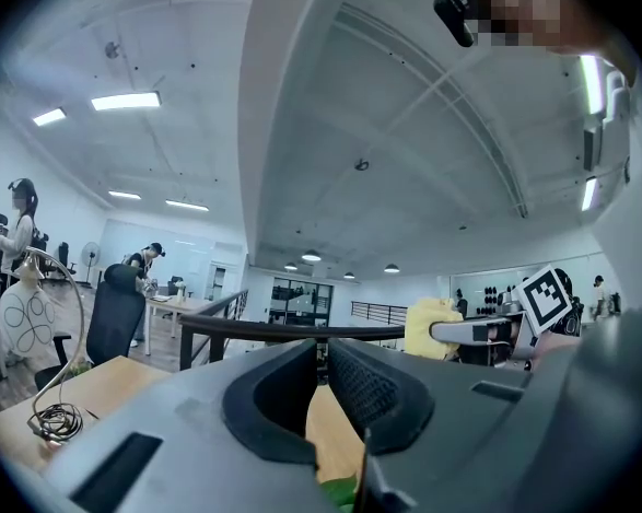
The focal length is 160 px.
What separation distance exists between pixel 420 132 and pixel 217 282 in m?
5.829

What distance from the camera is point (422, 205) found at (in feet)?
11.481

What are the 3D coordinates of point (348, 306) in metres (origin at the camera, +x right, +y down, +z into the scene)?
(1.302, 2.389, 7.597)

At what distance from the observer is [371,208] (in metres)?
3.992

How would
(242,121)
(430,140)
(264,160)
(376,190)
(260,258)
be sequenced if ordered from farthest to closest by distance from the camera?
(260,258) > (376,190) > (430,140) > (264,160) > (242,121)

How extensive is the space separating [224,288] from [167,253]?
1955 mm

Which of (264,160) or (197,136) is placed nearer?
(264,160)

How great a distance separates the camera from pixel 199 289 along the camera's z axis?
3958 millimetres

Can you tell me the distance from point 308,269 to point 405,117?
6382 mm

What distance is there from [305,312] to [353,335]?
6.454 meters

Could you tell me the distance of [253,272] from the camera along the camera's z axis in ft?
21.636

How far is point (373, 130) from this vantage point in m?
2.055

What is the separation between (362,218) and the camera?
14.645 ft

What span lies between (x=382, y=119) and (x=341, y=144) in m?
0.748

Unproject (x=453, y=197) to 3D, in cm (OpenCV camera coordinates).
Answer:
(290.5, -130.3, 297.2)

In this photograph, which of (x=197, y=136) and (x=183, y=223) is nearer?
(x=197, y=136)

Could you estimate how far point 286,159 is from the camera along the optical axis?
2746 millimetres

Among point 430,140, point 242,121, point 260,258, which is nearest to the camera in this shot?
point 242,121

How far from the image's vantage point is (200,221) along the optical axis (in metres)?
4.321

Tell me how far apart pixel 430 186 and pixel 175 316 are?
5554 mm

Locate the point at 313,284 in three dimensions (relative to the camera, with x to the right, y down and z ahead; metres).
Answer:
(-0.341, 1.280, 7.335)

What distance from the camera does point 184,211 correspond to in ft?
13.386

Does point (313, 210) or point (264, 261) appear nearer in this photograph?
point (313, 210)
